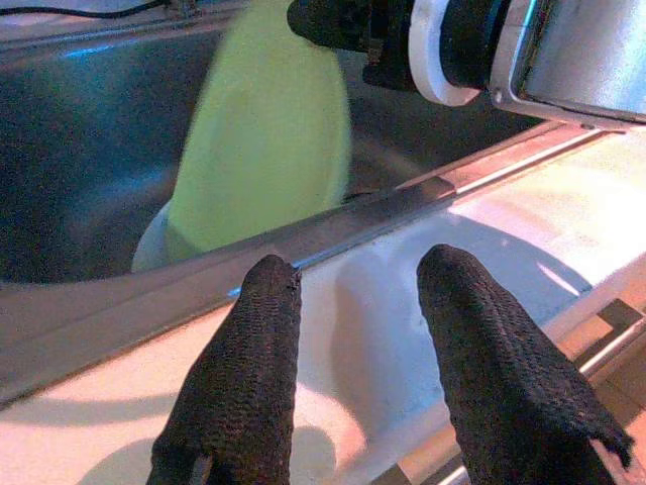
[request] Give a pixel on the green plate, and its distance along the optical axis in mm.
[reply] (266, 140), 266 millimeters
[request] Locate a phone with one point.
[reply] not found
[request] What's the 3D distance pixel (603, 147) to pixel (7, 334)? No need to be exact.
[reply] 309 millimeters
